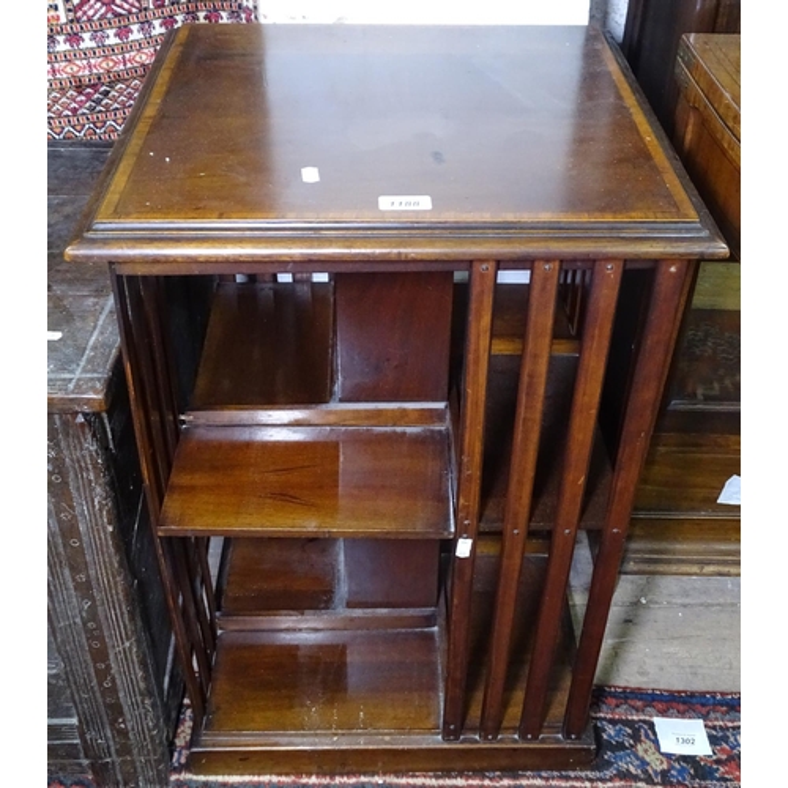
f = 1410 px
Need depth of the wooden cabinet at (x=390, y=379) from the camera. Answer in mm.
That's 1754 mm.
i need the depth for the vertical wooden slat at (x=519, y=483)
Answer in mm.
Its depth is about 1627 mm.
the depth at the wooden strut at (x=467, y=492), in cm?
The depth is 163 cm.
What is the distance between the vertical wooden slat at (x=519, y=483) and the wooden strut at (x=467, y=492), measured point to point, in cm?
Best guess: 6 cm.
